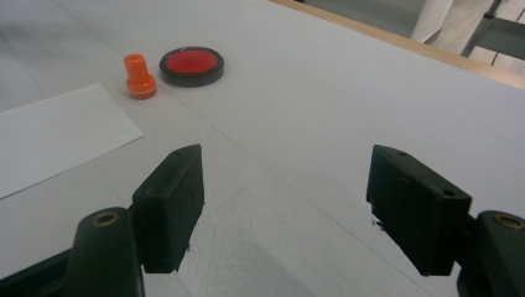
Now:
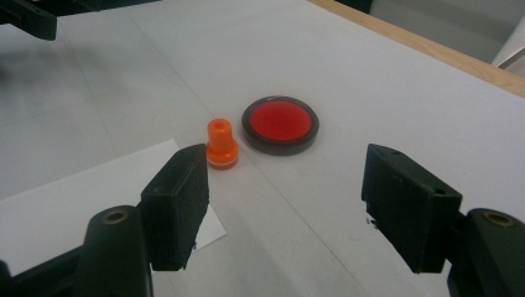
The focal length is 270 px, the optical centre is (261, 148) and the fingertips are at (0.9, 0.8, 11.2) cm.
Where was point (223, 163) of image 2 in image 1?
[142, 92]
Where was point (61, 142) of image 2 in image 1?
out of view
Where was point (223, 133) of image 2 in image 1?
[137, 63]
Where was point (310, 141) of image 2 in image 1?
[217, 74]
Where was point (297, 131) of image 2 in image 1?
[206, 67]
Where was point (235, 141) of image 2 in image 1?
[152, 77]
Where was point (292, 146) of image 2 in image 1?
[202, 78]
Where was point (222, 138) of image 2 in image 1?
[137, 68]
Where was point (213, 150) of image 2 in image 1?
[131, 81]
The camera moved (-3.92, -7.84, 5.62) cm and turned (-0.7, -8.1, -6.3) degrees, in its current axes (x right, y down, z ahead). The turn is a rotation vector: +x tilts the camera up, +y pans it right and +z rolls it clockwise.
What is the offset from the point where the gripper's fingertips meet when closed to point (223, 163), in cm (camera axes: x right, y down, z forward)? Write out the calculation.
Match in image 1: (142, 92)
Lens distortion: small
With the camera's turn undone = (142, 92) rotated by (0.7, 8.1, 6.3) degrees = (191, 81)
Disparity in y = 81 - 163 = -82 px
Pixels from centre = 81 - 148 = -67 px
Depth = (focal length * move down - pixels from centre * move ahead) / disparity = (270 * (-7.84) - (-67) * 5.62) / (-82) = (-2116.8 - (-376.54)) / (-82) = -1740.26 / (-82) = 21.2 cm
Right of the camera = (x - centre x) * depth / focal length = (223 - 261) * 21.2 / 270 = -3.0 cm
Down from the camera = (y - centre y) * depth / focal length = (163 - 148) * 21.2 / 270 = 1.2 cm
Offset = (right, down, depth) - fingertips = (-3.0, 1.2, 21.2) - (0.9, 0.8, 11.2) = (-3.9, 0.4, 10.0) cm
Between the fingers? no
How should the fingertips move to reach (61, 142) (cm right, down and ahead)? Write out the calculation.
Match in image 1: out of view, so can't triangulate
Estimated depth ~ 23.3 cm
Right of the camera ~ -17.5 cm
Down from the camera ~ -0.5 cm
Offset = (right, down, depth) - fingertips = (-17.5, -0.5, 23.3) - (0.9, 0.8, 11.2) = (-18.4, -1.3, 12.1) cm
Between the fingers? no
